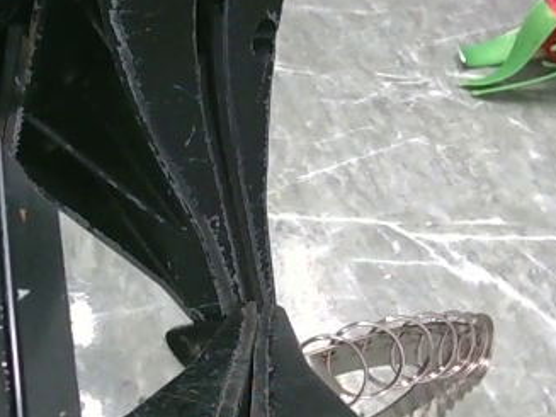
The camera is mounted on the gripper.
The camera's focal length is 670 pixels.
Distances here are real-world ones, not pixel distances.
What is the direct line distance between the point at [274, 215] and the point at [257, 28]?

12.5 in

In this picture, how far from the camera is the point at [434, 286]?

17.0 in

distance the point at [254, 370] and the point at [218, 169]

2.2 in

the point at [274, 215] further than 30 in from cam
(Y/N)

N

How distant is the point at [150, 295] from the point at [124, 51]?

12.7 in

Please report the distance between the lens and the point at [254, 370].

4.1 in

